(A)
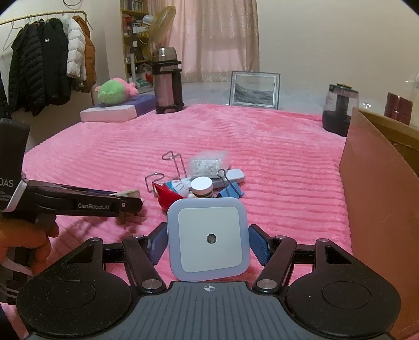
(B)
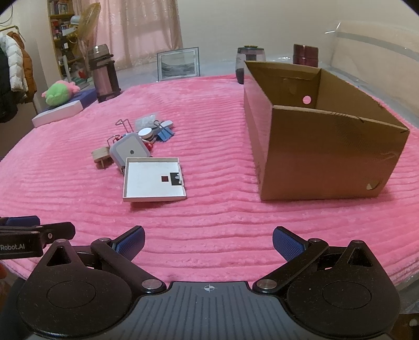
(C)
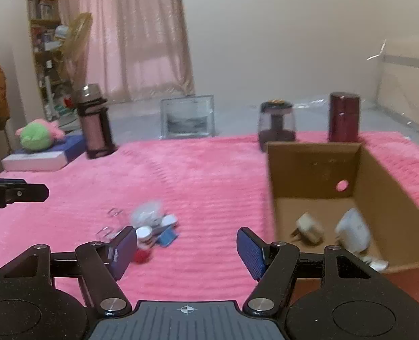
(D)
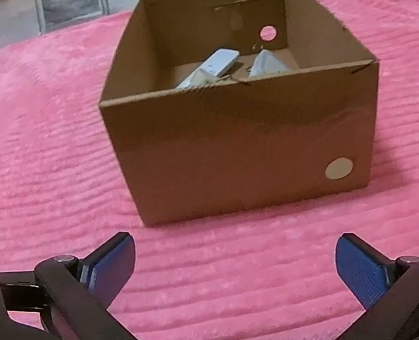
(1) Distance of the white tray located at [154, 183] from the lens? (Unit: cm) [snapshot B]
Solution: The white tray located at [154, 183] sits 28 cm from the camera.
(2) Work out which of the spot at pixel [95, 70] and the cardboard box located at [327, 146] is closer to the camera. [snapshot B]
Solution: Of the two, the spot at pixel [95, 70] and the cardboard box located at [327, 146], the one nearest the camera is the cardboard box located at [327, 146].
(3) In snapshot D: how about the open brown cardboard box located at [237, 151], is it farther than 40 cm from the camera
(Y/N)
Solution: N
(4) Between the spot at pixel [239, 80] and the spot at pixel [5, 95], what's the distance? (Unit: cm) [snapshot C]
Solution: The direct distance between the spot at pixel [239, 80] and the spot at pixel [5, 95] works out to 151 cm.
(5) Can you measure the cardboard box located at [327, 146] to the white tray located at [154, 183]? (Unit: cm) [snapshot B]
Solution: Taking depth into account, the cardboard box located at [327, 146] and the white tray located at [154, 183] are 24 cm apart.
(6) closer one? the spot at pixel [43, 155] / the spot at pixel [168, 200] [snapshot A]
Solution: Of the spot at pixel [43, 155] and the spot at pixel [168, 200], the shallower in depth is the spot at pixel [168, 200].
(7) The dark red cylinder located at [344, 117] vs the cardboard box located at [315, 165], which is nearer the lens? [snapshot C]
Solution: Between the dark red cylinder located at [344, 117] and the cardboard box located at [315, 165], the one that comes first in depth is the cardboard box.
